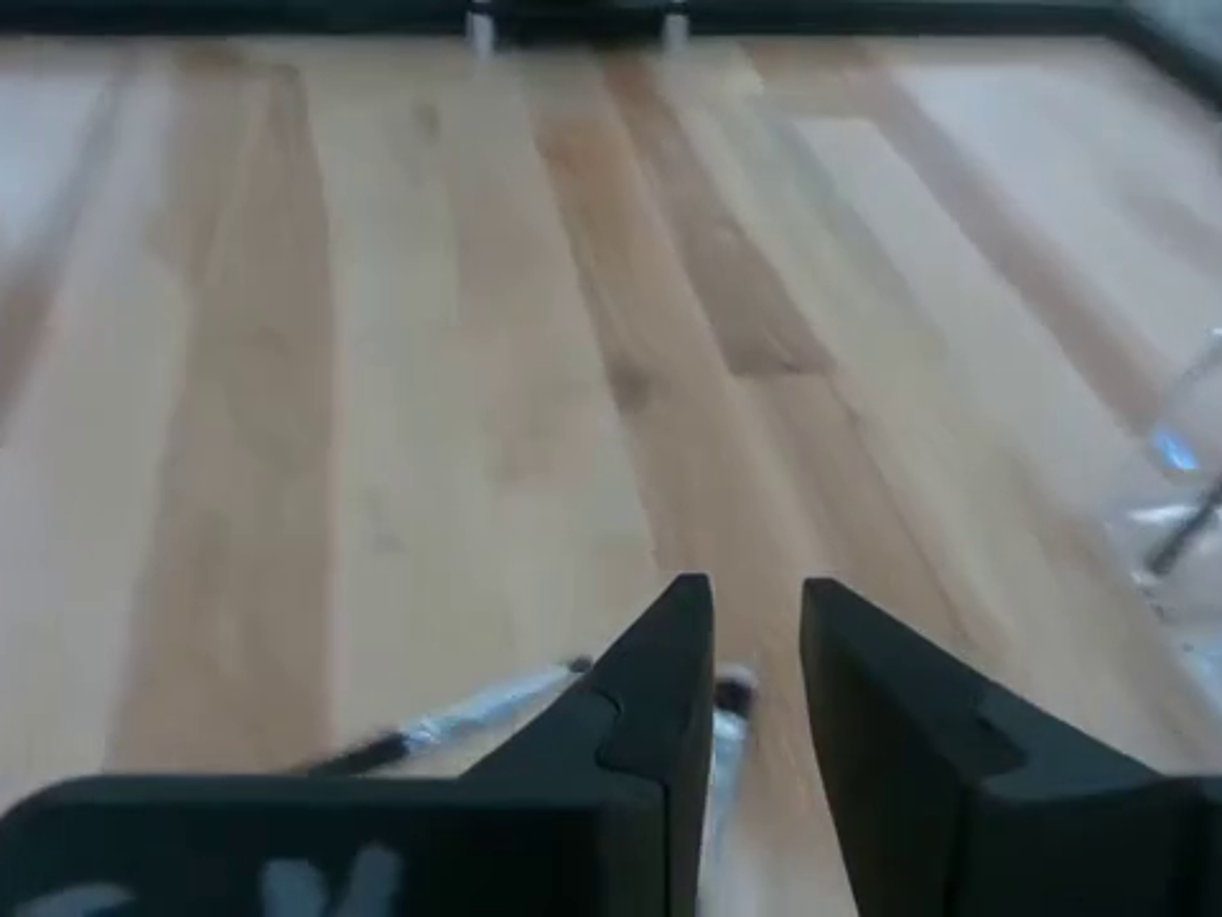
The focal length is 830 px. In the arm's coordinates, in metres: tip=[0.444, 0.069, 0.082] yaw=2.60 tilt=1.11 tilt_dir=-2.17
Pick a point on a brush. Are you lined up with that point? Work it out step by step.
Brush: at (459, 719)
Where the gripper would land if it went straight down: (667, 847)
Gap right in the picture ~ -0.050 m
Gap up in the picture ~ 0.026 m
Picture right, in the arm's axes = (cos(yaw), sin(yaw)) = (cos(2.60), sin(2.60)) = (-0.857, 0.516)
Picture up, in the arm's axes = (-sin(yaw), cos(yaw)) = (-0.516, -0.857)
Move = gap right * picture right + gap up * picture up = -0.050 * (-0.857, 0.516) + 0.026 * (-0.516, -0.857) = (0.029, -0.048) m
Goal = tip + move = (0.444, 0.069) + (0.029, -0.048) = (0.473, 0.021) m
Distance to move = sqrt(0.029**2 + (-0.048)**2) = 0.056 m
Lined up (within 0.02 m)? 0.056 >= 0.02, so no
